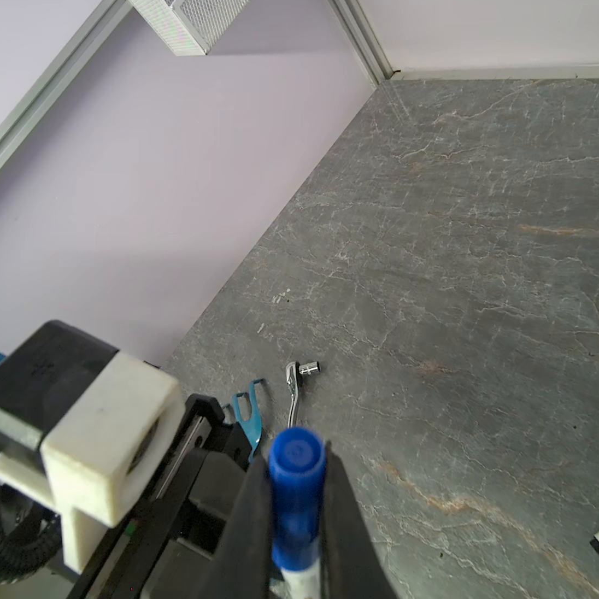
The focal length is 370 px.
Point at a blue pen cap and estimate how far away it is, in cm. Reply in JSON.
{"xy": [299, 454], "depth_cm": 8.2}
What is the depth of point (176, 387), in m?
0.107
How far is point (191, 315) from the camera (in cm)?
73.9
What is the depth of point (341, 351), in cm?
45.1
